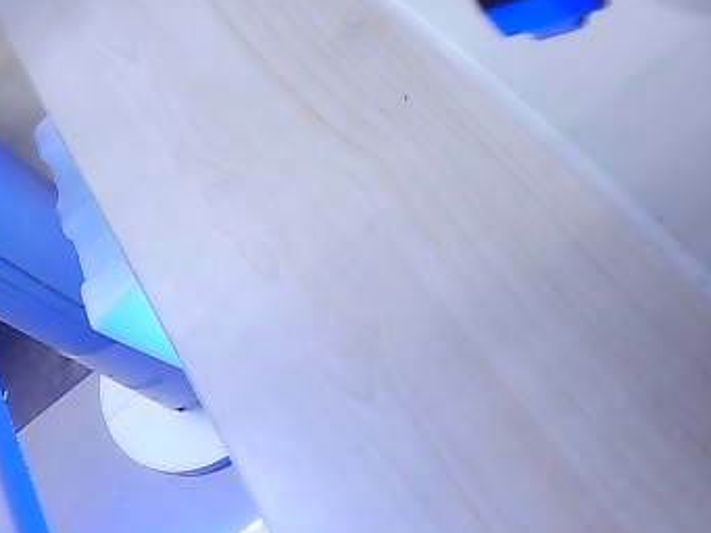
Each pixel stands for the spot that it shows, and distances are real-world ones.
[request] How far is point column 153, row 205 away from point column 687, row 1?
[reply] ~23.9 cm
[request] Between point column 361, row 15 and point column 161, row 225, how far is it?
[reply] ~12.8 cm
[request] I want to know how far point column 616, row 213 is from the camera.
[reply] ~27.1 cm
